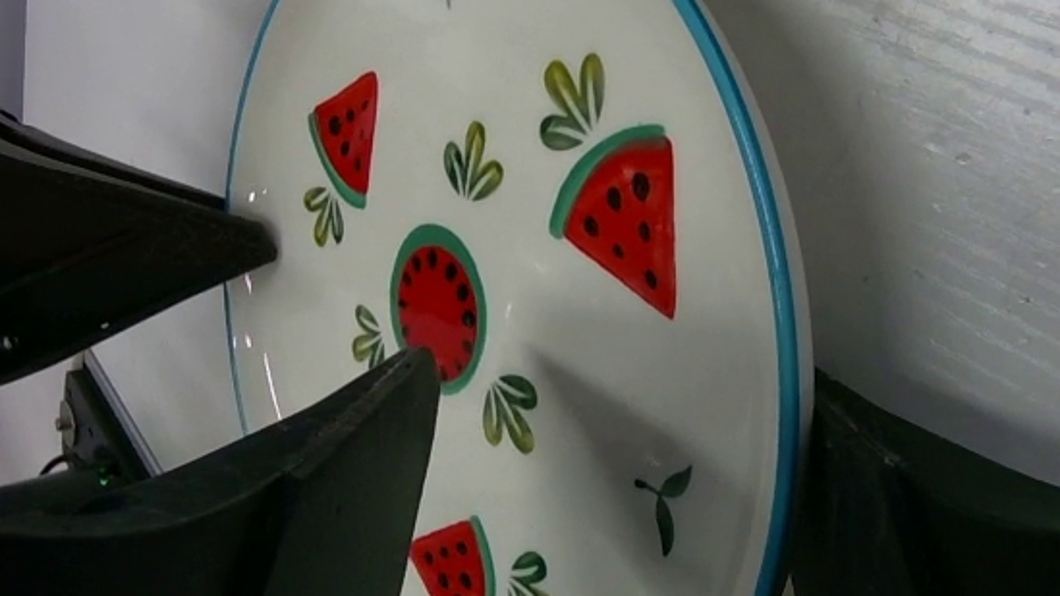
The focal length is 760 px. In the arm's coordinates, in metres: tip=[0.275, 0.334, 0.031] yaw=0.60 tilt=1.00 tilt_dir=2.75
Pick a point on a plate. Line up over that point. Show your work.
Plate: pixel (504, 157)
Going straight down, the gripper lands at: (600, 364)
Gap right in the image ≈ -0.026 m
Gap up in the image ≈ 0.042 m
Image right, in the arm's axes = (cos(yaw), sin(yaw)) = (cos(0.60), sin(0.60)) = (0.825, 0.565)
Image up, in the arm's axes = (-sin(yaw), cos(yaw)) = (-0.565, 0.825)
Move = gap right · image right + gap up · image up = -0.026 · (0.825, 0.565) + 0.042 · (-0.565, 0.825) = (-0.045, 0.020) m
Goal = tip + move = (0.275, 0.334) + (-0.045, 0.020) = (0.230, 0.354) m
Length of the move = √((-0.045)² + 0.020²) = 0.049 m
Lined up before the move (within 0.02 m)? 0.049 ≥ 0.02, so no
